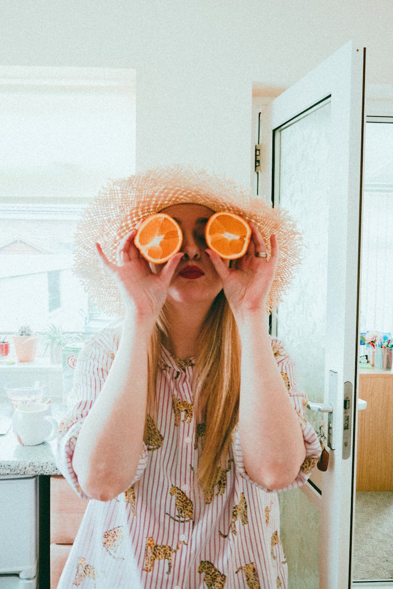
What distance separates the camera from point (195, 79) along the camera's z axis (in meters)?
1.73

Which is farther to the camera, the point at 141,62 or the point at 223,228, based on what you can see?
the point at 141,62

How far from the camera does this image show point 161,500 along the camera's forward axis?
2.76ft

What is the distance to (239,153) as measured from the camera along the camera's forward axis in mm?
1758

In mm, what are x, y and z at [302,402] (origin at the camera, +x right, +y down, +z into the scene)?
(242, 245, 939)

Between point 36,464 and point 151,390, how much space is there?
2.57 feet

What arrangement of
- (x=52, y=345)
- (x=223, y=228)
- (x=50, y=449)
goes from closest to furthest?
(x=223, y=228) < (x=50, y=449) < (x=52, y=345)

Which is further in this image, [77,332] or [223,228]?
[77,332]

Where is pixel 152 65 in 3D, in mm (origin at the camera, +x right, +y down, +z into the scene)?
(-184, -951, 1714)

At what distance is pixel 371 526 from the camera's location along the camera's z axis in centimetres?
265

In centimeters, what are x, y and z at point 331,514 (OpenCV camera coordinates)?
(40, 65, 122)

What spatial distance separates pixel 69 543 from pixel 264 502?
3.03 ft

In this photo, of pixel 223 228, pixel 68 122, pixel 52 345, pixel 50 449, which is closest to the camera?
pixel 223 228

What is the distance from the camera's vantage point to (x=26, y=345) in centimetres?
217

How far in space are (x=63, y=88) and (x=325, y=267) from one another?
1.41 metres

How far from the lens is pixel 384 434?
10.1 feet

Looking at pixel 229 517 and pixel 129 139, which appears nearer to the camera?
pixel 229 517

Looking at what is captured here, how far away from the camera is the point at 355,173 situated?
1130 mm

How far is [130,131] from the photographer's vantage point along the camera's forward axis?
1878mm

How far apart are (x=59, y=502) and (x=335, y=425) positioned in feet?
3.22

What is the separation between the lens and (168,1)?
1.69 metres

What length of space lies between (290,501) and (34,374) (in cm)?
138

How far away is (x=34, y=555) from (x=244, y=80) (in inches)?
79.1
